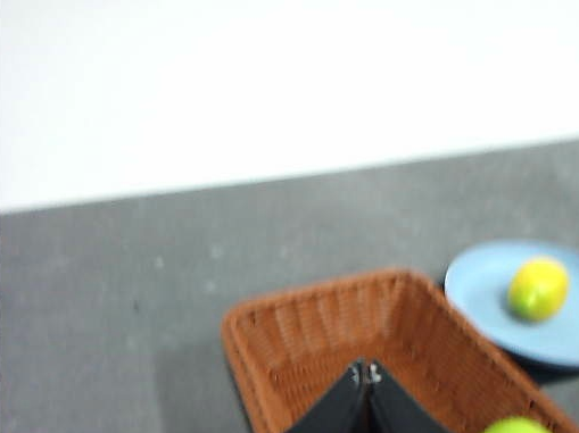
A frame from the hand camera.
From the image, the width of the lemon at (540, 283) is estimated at 52 mm.
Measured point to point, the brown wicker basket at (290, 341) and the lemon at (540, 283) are 248 mm apart.
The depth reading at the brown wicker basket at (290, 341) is 461 mm.
